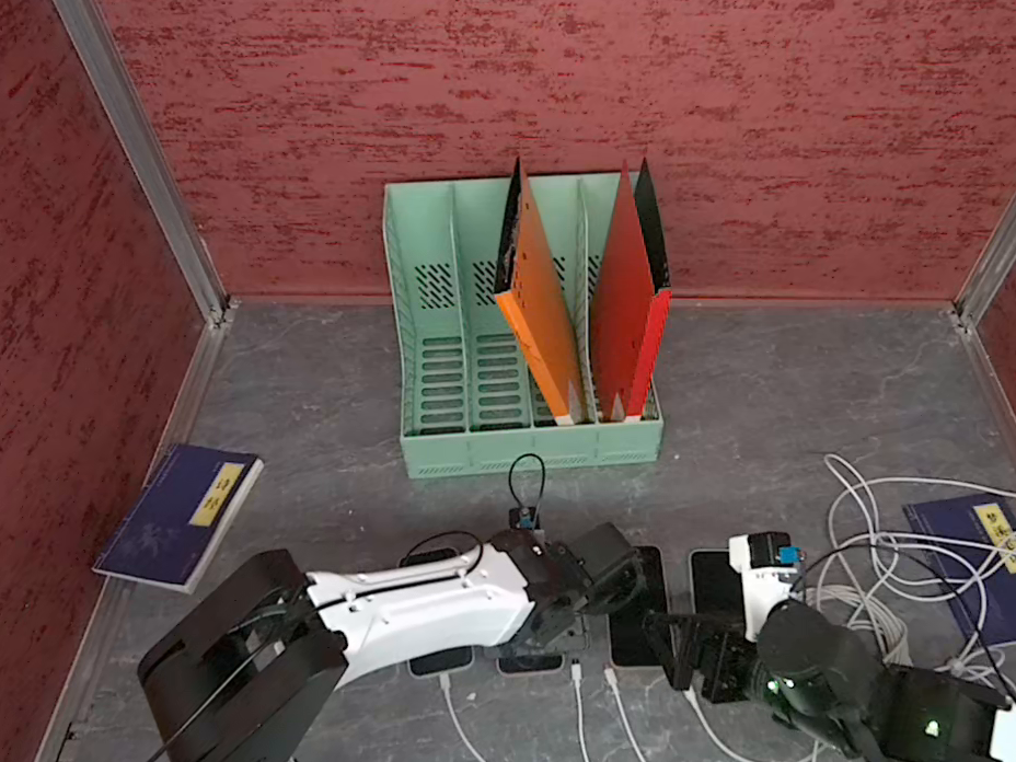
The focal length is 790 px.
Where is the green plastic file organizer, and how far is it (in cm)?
(470, 401), 111.3 cm
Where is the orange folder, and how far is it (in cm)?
(528, 292), 85.8 cm
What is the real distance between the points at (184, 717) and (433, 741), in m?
0.423
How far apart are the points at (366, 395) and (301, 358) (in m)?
0.126
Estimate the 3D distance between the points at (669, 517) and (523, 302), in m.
0.351
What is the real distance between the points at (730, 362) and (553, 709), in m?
0.554
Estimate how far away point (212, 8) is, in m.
0.912
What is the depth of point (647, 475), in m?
1.038
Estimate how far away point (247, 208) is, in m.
1.138
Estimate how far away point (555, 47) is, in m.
0.945
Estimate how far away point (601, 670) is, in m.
0.872
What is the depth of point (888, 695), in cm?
59.5
